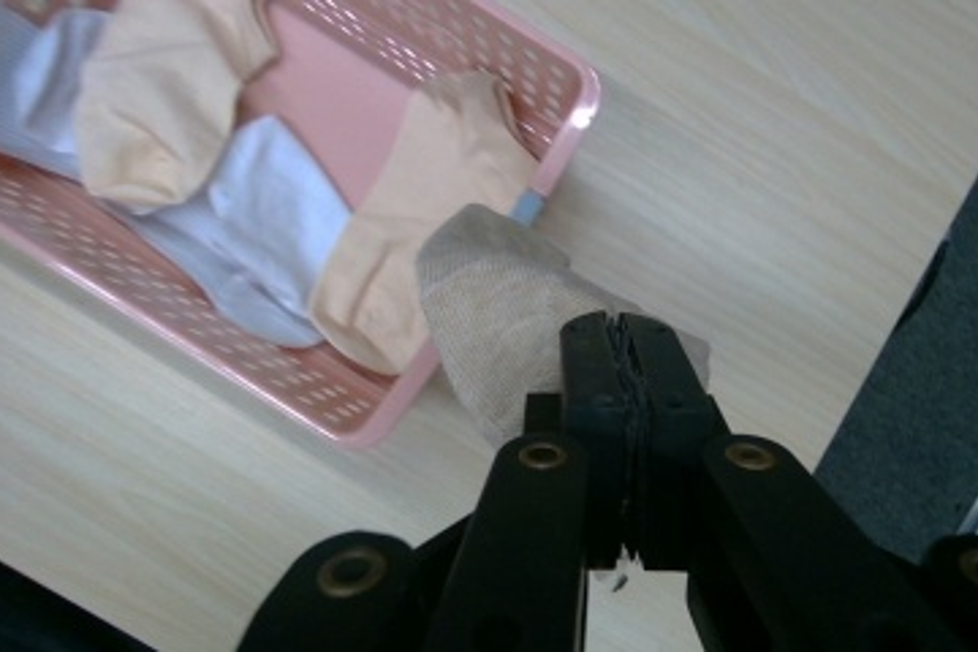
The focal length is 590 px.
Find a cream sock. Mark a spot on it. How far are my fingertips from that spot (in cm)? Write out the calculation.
Where the fingertips would meet: at (608, 360), depth ≈ 11.2 cm
Cream sock: at (175, 58), depth ≈ 32.0 cm
Ahead = object depth − fingertip depth = 32.0 − 11.2 = 20.8 cm
Right of the fingertips ≈ -22.0 cm
Down from the fingertips ≈ -15.2 cm
Total distance = √(ahead² + right² + down²) = √(20.8² + (-22.0)² + (-15.2)²) = 33.9 cm
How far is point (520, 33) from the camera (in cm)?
27.7
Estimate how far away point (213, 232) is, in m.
0.335
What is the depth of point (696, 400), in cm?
8.0
